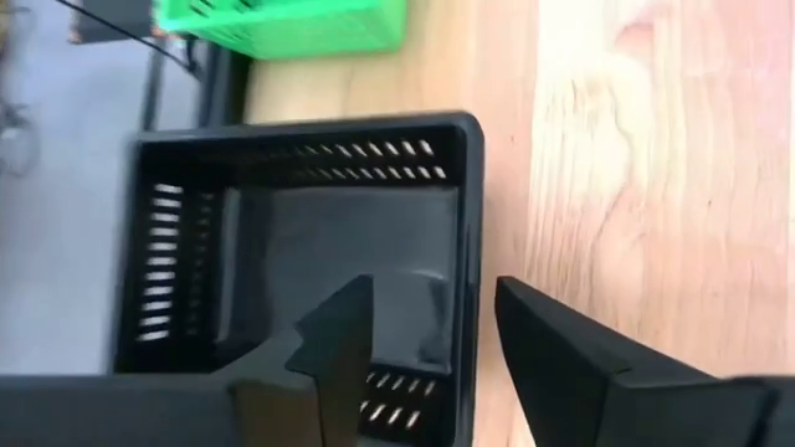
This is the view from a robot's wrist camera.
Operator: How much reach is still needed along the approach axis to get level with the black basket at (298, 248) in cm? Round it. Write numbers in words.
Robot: Nine centimetres.
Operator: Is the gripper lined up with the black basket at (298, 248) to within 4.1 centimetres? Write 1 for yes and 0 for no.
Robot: 0
